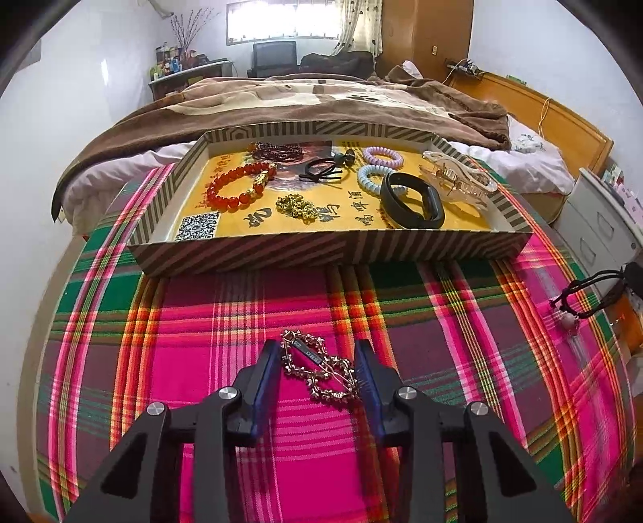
Checking: how far is the spot at (488, 334) from my camera right now?
A) 13.5 cm B) 24.2 cm
A
Please report the distance between the lens and the spot at (322, 417).
A) 10.7 cm B) 5.1 cm C) 47.4 cm D) 22.5 cm
A
What's the depth to the spot at (195, 328)?
A) 7.1 cm B) 3.8 cm C) 13.3 cm D) 2.0 cm
C
Please tell me the depth of the spot at (468, 165) as seen from the camera.
A) 46.7 cm B) 32.9 cm C) 23.2 cm D) 66.3 cm
C
